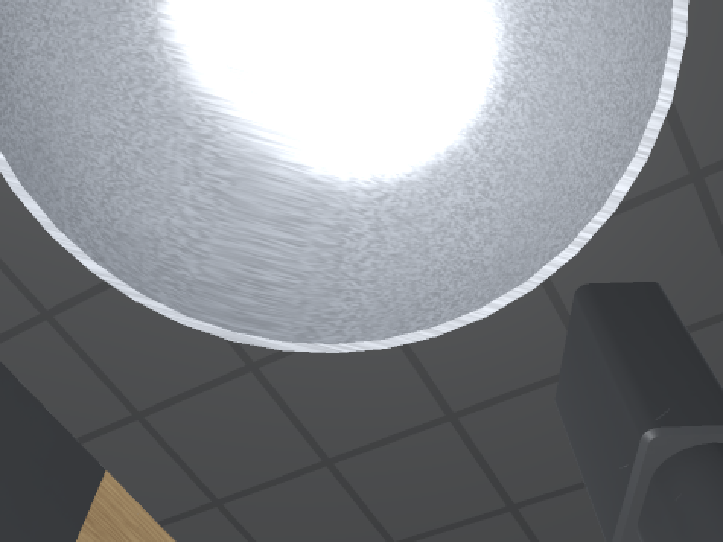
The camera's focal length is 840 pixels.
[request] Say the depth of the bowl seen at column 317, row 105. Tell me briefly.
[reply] Approximately 9.1 in.
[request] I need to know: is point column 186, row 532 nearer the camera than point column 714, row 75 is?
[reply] nope
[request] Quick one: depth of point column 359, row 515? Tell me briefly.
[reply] Looks like 12.8 in.
